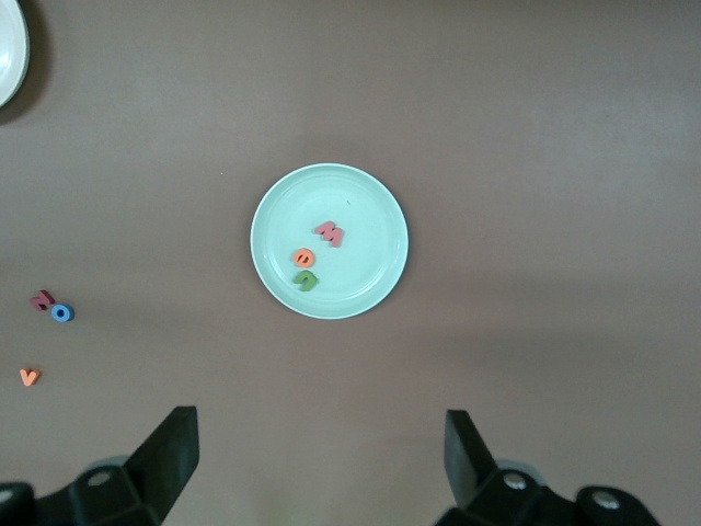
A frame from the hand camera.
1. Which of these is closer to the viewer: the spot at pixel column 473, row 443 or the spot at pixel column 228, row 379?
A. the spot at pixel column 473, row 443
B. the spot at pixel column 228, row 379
A. the spot at pixel column 473, row 443
